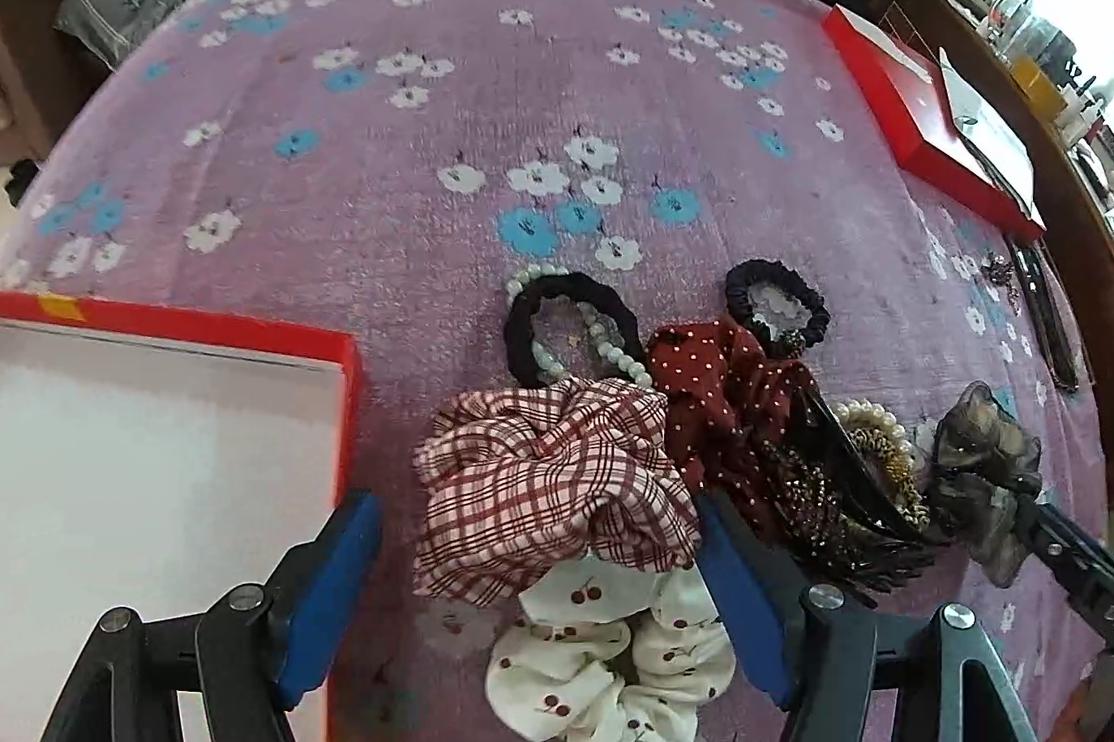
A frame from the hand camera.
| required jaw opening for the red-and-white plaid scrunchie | 6 cm. |
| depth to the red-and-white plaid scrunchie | 11 cm. |
